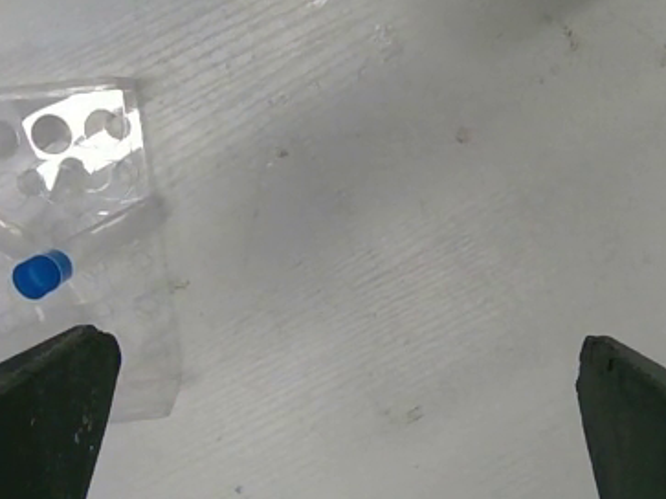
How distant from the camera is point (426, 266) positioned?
34.8cm

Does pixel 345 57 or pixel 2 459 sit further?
pixel 345 57

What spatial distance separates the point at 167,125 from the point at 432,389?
163 millimetres

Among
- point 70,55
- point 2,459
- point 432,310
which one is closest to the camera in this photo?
point 2,459

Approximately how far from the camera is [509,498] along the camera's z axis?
0.370m

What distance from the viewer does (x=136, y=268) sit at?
1.117 feet

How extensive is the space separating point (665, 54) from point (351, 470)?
0.758ft

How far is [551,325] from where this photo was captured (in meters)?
0.356

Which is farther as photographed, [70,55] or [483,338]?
[483,338]

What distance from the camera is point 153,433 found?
0.354 m

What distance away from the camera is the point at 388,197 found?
1.119 ft

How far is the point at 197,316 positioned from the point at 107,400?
7.71 inches

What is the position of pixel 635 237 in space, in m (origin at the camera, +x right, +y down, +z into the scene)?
(0.136, -0.005, 0.351)

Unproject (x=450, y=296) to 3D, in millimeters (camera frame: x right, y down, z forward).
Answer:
(52, 21, 351)

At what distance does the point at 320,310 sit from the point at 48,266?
0.127 metres

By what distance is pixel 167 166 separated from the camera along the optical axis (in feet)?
1.095

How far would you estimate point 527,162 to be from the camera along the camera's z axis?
342 mm

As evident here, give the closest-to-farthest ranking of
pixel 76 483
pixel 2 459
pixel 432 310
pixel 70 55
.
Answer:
pixel 2 459
pixel 76 483
pixel 70 55
pixel 432 310

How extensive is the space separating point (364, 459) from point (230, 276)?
0.343 ft

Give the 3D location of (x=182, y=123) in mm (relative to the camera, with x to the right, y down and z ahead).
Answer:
(-62, -52, 331)

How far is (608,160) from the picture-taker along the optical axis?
1.127 ft

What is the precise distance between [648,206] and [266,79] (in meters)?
0.176

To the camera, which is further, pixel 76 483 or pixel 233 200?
pixel 233 200
